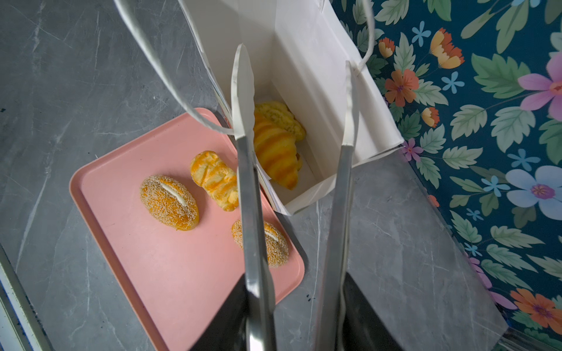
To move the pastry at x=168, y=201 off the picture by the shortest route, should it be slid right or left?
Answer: left
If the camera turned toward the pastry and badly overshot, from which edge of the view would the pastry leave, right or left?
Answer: right
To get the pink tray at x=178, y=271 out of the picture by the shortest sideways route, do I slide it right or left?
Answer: left
